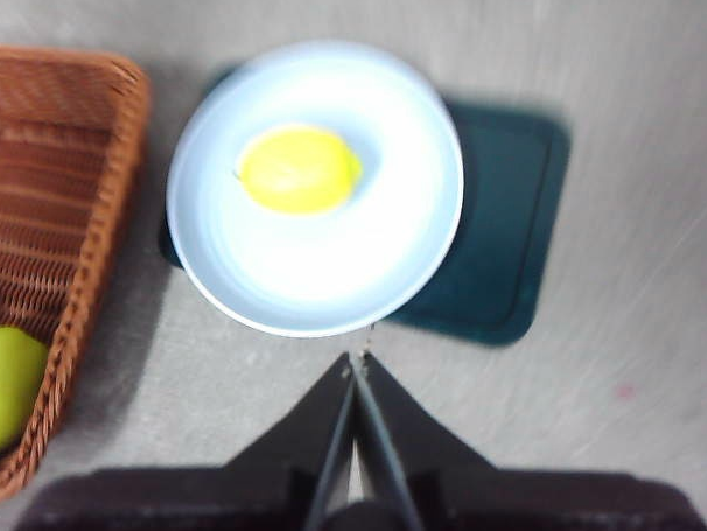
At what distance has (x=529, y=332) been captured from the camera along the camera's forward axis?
1.095 feet

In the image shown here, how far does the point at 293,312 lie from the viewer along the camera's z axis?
13.46 inches

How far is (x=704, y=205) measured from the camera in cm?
33.4

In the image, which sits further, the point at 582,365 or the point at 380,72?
the point at 380,72

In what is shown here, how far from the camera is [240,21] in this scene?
42.1 cm

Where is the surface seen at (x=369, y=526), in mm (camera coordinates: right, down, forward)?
(2, 35, 71)

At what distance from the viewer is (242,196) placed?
374mm

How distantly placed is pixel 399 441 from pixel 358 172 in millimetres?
262

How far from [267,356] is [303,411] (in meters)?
0.27

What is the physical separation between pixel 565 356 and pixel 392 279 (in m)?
0.12

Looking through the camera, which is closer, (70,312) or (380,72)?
(70,312)

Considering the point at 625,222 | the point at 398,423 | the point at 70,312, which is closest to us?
the point at 398,423

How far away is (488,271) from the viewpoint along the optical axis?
342 mm

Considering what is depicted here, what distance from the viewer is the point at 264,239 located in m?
0.36

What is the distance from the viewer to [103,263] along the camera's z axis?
0.33m

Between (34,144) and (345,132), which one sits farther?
(34,144)

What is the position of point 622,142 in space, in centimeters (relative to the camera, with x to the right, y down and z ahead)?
(17.9, -8.2, 35.2)

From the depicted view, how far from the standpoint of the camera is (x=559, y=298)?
13.21 inches

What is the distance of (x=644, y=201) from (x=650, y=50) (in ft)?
0.36

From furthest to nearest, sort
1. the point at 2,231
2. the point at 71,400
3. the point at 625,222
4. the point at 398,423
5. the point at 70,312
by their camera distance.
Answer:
the point at 2,231, the point at 71,400, the point at 625,222, the point at 70,312, the point at 398,423

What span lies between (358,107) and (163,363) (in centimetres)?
22.5

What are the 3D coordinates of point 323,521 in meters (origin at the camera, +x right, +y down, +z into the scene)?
(-0.004, 0.036, 0.074)

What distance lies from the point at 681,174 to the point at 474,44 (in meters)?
0.17
